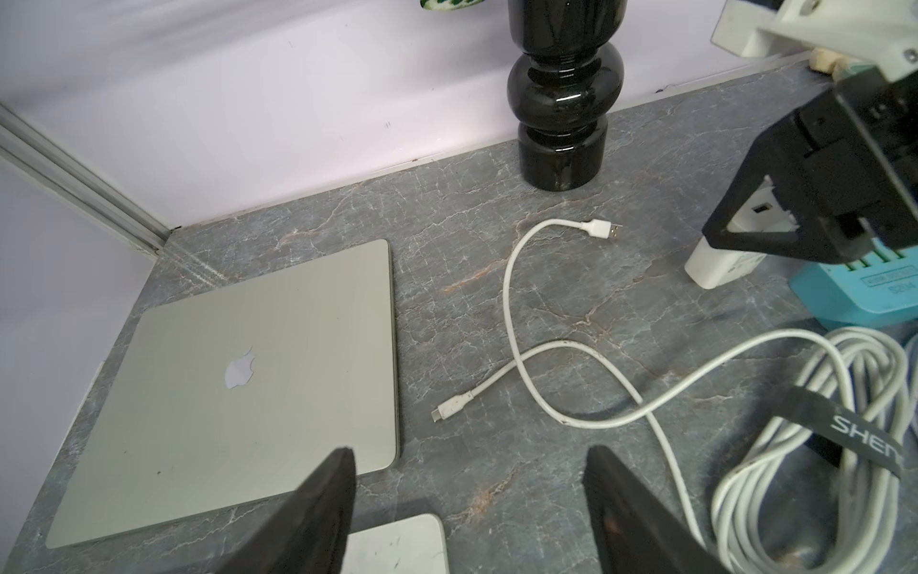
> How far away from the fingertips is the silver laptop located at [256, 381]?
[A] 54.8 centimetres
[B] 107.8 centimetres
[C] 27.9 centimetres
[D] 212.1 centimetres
C
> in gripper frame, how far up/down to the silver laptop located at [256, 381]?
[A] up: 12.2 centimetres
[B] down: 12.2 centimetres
B
